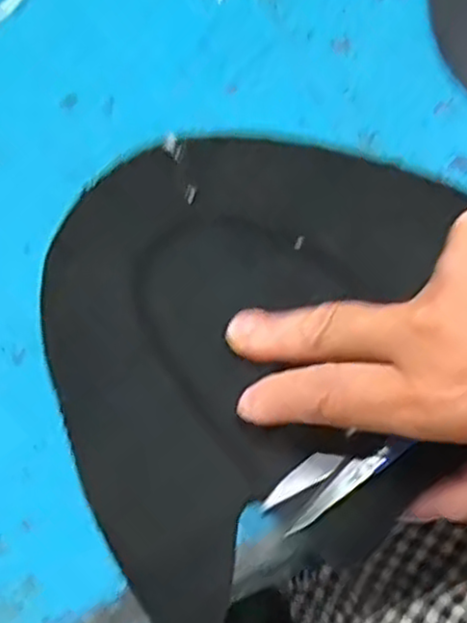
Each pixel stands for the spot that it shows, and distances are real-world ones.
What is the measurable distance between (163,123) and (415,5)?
0.380 feet

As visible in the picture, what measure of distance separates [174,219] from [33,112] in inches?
3.11

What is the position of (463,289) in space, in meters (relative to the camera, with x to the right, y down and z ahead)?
(0.066, -0.005, 0.212)

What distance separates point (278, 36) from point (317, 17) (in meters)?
0.02

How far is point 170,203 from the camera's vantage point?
1.023 feet

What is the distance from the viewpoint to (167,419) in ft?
0.92

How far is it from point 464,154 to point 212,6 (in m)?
0.12

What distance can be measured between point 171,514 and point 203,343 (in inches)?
2.59

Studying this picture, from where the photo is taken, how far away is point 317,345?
9.80 inches

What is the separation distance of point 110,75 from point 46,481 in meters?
0.17

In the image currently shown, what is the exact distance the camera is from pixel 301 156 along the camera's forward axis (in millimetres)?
316

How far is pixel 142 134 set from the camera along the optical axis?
325 millimetres

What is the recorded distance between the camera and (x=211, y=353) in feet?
0.94

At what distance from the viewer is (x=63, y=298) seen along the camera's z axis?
0.30 meters

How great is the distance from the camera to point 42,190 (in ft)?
1.05

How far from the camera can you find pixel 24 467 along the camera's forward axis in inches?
11.06

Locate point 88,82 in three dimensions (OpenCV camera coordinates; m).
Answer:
(-0.059, -0.091, 0.336)

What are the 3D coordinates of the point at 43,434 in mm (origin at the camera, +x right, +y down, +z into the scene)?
(-71, 48, 284)
